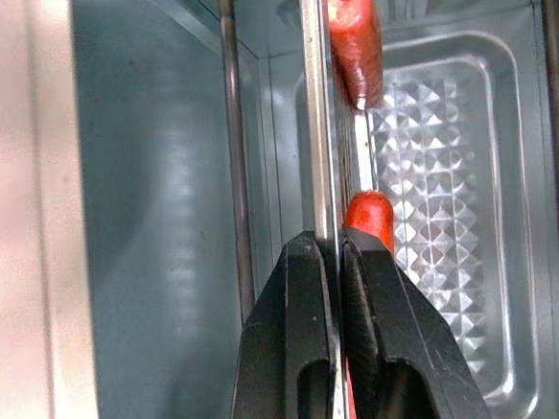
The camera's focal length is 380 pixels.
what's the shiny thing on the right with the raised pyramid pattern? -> a metal tray or pan
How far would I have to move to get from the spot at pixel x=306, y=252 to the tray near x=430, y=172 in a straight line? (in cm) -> 23.1 cm
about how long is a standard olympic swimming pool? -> an olympic swimming pool is 50 meters long.
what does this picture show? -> a close-up of a black gripper at a metal bar, with reddish sausage-like pieces above a textured metal surface.
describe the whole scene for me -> a black gripper reaches in from the bottom, lined up with a narrow metal bar running up the middle. reddish, sausage-like pieces sit beside the bar, over a shiny metal surface with a pyramid texture. on the left there's a plain grey metal area with a thin dark rod and a pale edge.
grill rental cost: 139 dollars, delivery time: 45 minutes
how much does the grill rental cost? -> 139 dollars
